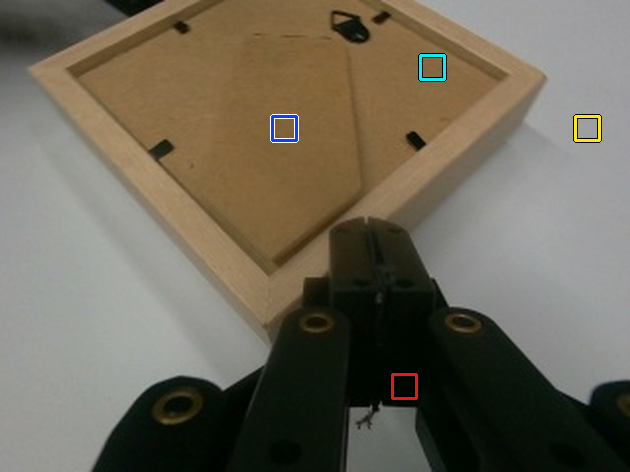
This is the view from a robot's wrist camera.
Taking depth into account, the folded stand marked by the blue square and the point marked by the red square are 7.3 cm apart.
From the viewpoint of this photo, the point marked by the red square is 7.6 cm away.
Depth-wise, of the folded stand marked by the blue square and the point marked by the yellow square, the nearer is the folded stand marked by the blue square.
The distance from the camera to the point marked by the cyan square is 14.0 cm.
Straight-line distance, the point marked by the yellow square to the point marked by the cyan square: 7.3 cm.
